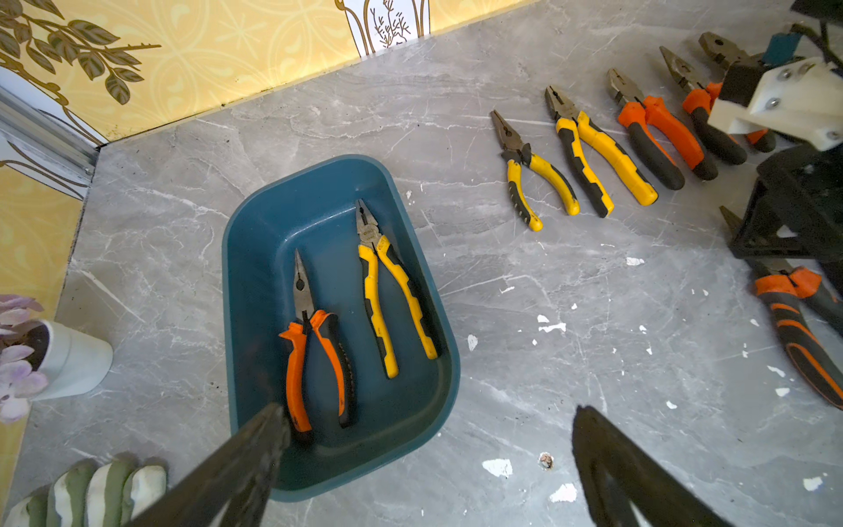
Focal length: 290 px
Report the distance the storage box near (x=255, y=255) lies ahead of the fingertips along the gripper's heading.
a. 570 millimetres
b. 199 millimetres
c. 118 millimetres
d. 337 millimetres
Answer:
b. 199 millimetres
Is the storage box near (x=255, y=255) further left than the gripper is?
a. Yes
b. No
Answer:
a. Yes
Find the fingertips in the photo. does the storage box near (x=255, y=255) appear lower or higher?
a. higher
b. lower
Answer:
a. higher
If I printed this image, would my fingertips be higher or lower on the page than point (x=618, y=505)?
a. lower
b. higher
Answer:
b. higher
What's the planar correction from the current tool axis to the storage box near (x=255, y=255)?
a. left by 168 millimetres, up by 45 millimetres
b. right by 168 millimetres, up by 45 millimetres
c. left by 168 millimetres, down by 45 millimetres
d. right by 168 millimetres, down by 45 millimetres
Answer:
c. left by 168 millimetres, down by 45 millimetres
